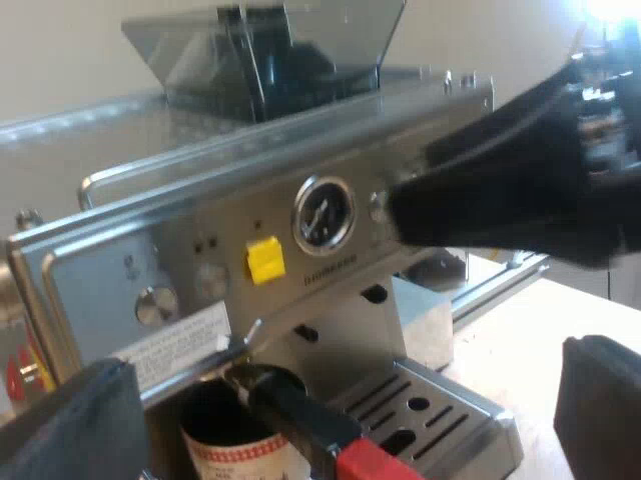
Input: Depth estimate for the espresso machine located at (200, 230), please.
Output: 11.4 inches.
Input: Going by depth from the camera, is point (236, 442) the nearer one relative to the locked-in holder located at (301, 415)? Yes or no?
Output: No.
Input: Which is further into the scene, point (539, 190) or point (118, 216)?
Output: Point (118, 216).
